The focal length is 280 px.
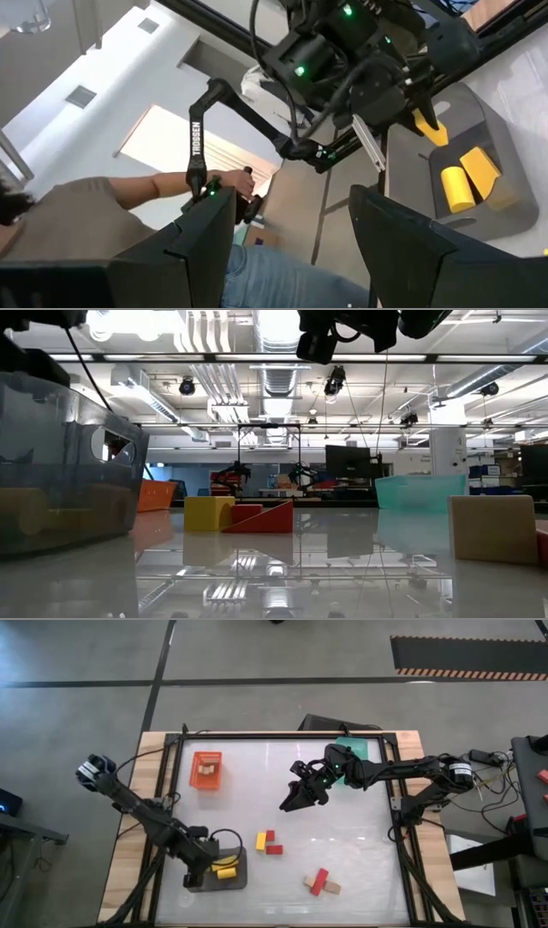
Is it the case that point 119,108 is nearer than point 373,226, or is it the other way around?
point 373,226

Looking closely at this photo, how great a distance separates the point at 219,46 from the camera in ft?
11.829

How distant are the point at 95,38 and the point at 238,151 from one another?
6.592 ft

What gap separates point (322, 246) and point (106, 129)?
2498 mm

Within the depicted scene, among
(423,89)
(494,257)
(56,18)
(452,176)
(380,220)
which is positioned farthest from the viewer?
(56,18)

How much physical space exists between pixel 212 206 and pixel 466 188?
1.281 feet

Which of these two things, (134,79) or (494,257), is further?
(134,79)

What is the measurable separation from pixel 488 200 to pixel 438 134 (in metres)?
0.117

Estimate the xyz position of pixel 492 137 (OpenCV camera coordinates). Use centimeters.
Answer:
(26.5, -2.0, 33.9)

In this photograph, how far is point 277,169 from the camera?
3812 mm

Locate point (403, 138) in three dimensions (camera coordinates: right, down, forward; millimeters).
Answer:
(224, -28, 492)

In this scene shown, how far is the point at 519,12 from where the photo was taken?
0.449 metres

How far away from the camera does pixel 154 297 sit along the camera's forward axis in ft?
0.148

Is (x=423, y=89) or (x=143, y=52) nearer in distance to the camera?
(x=423, y=89)

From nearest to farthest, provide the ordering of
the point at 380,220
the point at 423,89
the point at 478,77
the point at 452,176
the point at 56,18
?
the point at 380,220
the point at 423,89
the point at 452,176
the point at 478,77
the point at 56,18

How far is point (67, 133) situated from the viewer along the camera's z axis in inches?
111.31

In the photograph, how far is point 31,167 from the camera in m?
2.663

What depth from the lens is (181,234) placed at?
0.220 feet

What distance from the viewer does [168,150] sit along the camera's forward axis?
3.204 meters

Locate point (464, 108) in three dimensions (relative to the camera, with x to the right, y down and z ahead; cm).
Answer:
(27.7, -6.6, 40.7)

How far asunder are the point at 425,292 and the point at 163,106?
350.7 centimetres

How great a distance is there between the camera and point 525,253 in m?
0.306

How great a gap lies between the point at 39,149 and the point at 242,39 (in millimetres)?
3097
